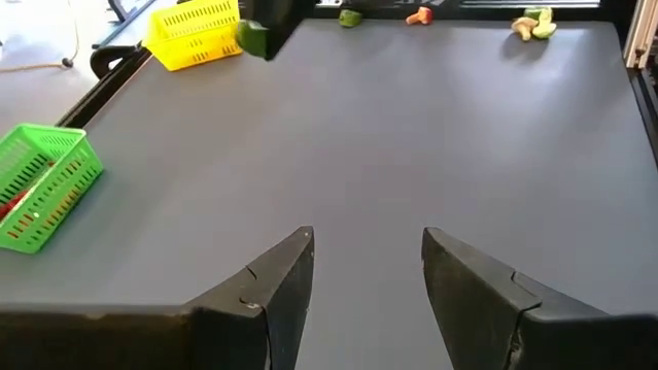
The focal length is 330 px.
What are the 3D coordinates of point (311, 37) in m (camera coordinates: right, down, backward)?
(-0.029, -0.246, -0.560)

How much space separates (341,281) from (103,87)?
1.679ft

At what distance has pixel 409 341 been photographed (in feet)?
0.870

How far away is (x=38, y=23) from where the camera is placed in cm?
320.5

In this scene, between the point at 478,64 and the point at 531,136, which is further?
the point at 478,64

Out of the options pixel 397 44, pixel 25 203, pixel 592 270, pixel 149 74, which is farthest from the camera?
pixel 149 74

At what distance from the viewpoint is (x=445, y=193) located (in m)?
0.343

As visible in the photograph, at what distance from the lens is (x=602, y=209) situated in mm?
308

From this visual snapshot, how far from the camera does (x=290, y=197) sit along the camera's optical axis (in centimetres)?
36.8

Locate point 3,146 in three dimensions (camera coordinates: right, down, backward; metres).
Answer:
(-0.407, -0.048, -0.418)

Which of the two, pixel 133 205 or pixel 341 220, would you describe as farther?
pixel 133 205

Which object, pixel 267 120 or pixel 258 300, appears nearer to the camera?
pixel 258 300

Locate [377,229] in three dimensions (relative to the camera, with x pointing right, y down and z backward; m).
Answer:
(0.048, 0.044, -0.329)

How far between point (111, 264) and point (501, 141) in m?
0.446

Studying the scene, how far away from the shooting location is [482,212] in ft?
1.061

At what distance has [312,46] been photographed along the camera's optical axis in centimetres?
54.3

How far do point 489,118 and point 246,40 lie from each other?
29.2 cm

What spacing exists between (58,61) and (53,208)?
318.6 centimetres

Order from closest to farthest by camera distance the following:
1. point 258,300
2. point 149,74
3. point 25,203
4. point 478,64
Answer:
point 258,300
point 25,203
point 478,64
point 149,74

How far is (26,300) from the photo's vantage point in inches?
13.42

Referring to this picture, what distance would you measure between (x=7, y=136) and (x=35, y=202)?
5.24 inches

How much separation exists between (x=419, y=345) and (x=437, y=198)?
144 millimetres

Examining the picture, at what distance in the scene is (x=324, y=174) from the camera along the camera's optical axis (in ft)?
1.247
